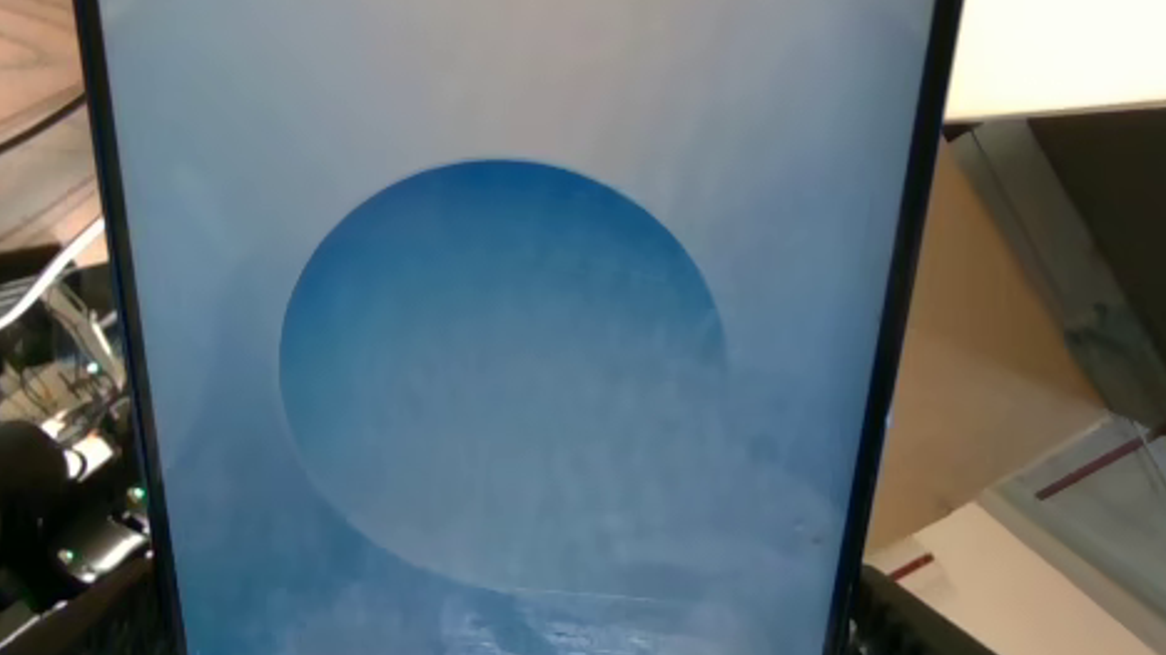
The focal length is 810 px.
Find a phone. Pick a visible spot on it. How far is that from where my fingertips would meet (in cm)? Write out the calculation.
Where the fingertips would meet: pixel (503, 606), depth: about 9.5 cm
Phone: pixel (519, 110), depth: about 7.2 cm
Forward = object depth - fingertip depth = 7.2 - 9.5 = -2.3 cm
Right of the fingertips: about 0.2 cm
Down from the fingertips: about -5.2 cm
Total distance = sqrt(forward^2 + right^2 + down^2) = sqrt((-2.3)^2 + 0.2^2 + (-5.2)^2) = 5.7 cm
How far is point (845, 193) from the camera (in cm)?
7.3
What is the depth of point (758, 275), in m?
0.076
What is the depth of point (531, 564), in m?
0.086
